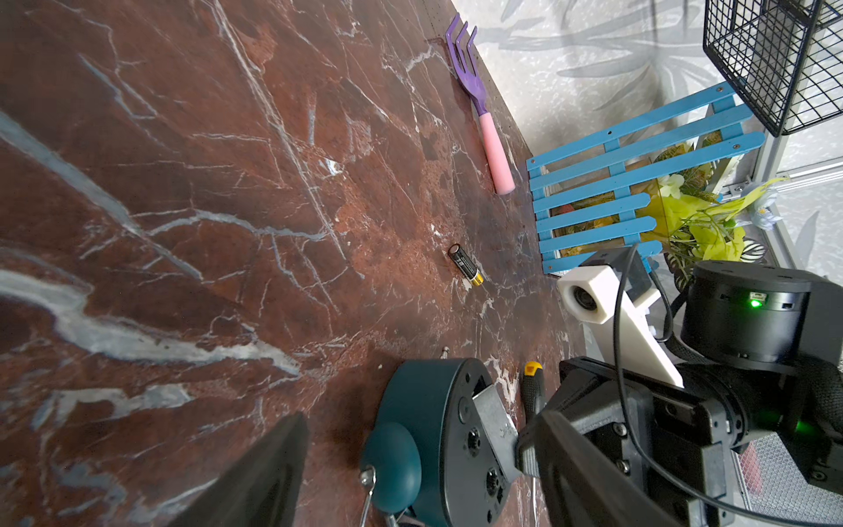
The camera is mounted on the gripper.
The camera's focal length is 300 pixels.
whats the distance to the battery from the gripper fingers
Tell me briefly.
Estimated at 7.9 in.
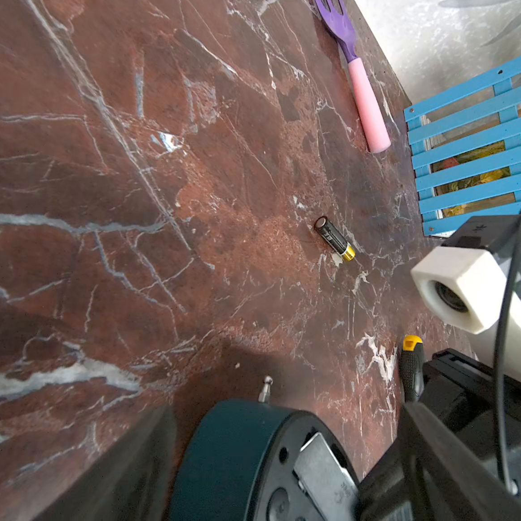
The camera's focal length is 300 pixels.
whats the distance to the alarm at pixel (227, 452) from the gripper fingers
Tell me briefly.
Estimated at 1.9 in.
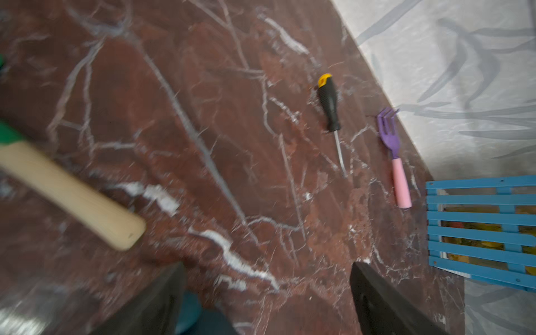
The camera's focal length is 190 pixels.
whats the distance to the teal alarm from the gripper fingers
Tell me briefly.
Estimated at 3.9 in.
